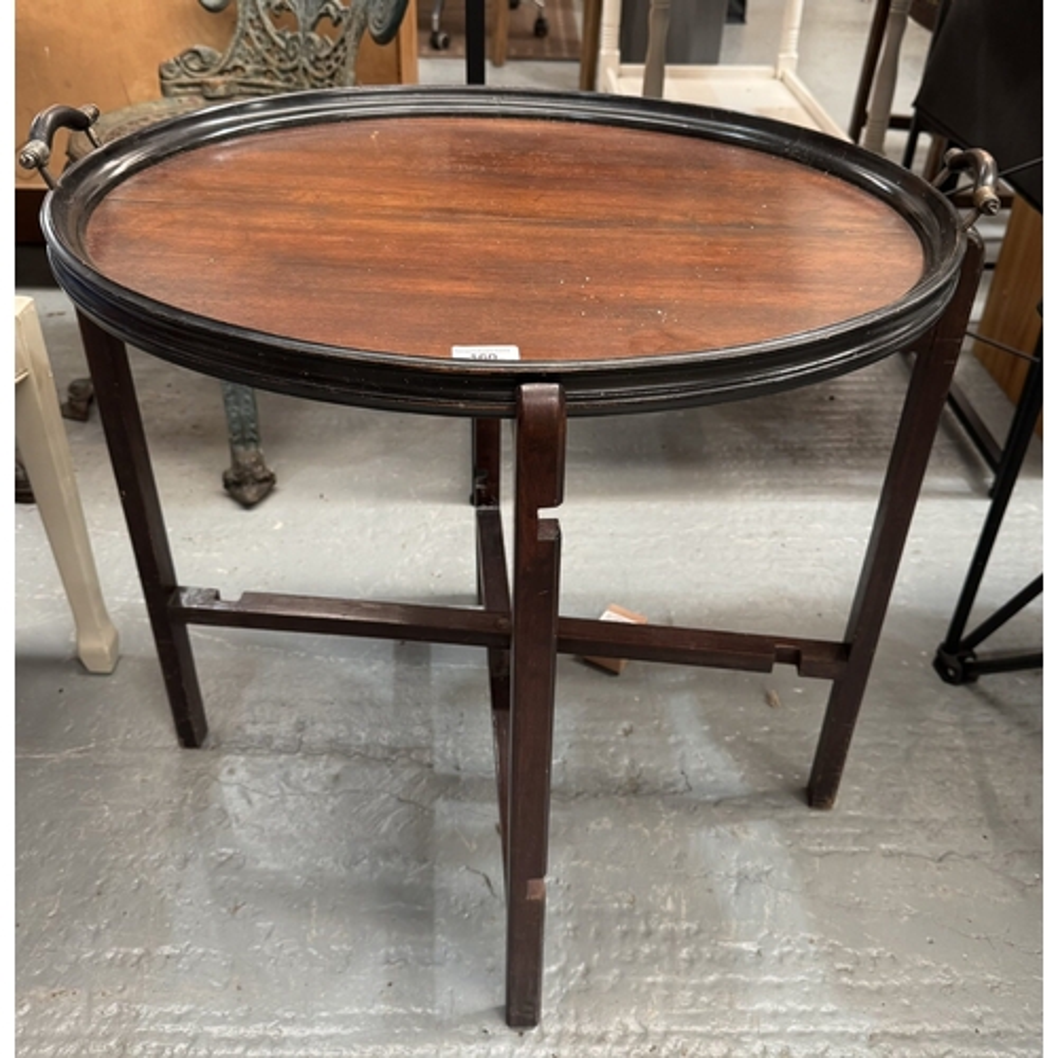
<question>What size is the ebonized gallery rim at 500,379 along its longest edge?</question>
<answer>It's 64.0cm long.</answer>
<question>Tell me the distance from the camera to the ebonized gallery rim at 500,379.</question>
<answer>Approximately 111.4cm.</answer>
